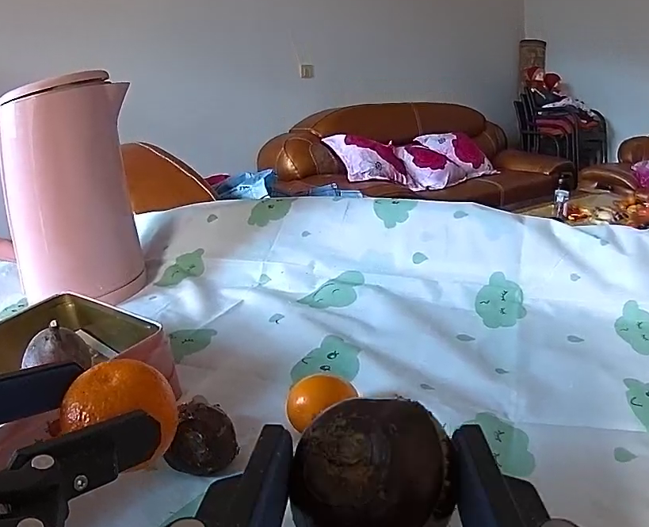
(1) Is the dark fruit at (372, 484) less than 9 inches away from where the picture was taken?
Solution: Yes
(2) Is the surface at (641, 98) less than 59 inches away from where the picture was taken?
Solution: No
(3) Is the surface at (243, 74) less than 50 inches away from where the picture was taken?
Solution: No
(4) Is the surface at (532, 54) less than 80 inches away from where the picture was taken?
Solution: No
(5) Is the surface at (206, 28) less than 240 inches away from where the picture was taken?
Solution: Yes
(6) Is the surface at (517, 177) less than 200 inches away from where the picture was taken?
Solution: Yes
